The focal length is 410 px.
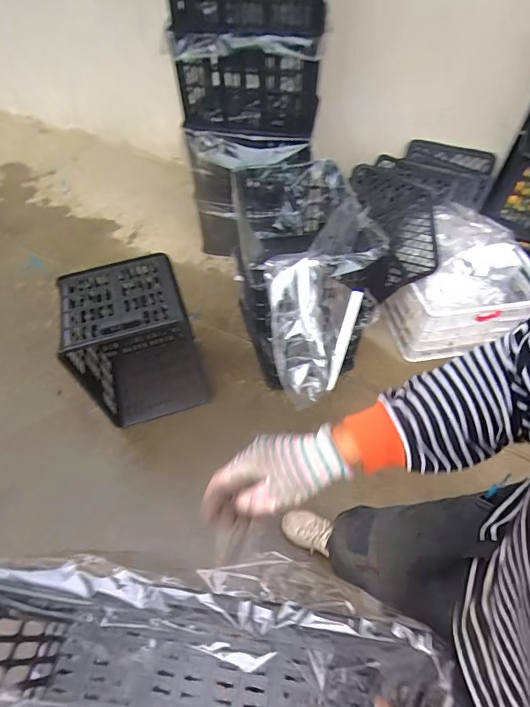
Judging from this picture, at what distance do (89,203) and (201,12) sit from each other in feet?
3.655

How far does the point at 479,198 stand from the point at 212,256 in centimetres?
115.6

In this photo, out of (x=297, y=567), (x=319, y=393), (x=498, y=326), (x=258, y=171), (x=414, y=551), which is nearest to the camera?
(x=414, y=551)

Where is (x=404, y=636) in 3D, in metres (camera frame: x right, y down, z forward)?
(0.129, 0.261, 0.375)

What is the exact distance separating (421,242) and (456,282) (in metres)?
0.185

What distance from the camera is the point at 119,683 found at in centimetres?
57.1

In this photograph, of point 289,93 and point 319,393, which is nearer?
point 319,393

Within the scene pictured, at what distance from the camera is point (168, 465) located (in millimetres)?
1361

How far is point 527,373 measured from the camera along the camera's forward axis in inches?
12.89

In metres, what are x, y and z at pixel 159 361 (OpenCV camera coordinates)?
(-0.405, 0.031, 1.551)

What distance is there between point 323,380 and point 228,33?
1053 mm

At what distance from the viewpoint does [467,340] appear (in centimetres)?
149.2

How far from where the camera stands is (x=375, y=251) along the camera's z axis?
3.397 feet

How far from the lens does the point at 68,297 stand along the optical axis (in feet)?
3.890

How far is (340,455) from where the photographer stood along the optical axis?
366mm

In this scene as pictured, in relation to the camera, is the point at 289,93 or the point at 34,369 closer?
the point at 289,93

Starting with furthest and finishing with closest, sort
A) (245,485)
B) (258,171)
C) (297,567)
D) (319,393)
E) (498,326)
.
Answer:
(498,326) → (258,171) → (319,393) → (297,567) → (245,485)

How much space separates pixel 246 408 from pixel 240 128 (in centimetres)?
100.0

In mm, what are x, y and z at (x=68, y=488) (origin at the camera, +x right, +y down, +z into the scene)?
(-684, 472, 1414)

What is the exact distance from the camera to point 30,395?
4.801 ft

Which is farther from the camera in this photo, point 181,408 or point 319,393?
point 181,408

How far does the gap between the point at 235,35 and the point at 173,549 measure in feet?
5.222

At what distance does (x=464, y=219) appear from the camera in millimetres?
1496
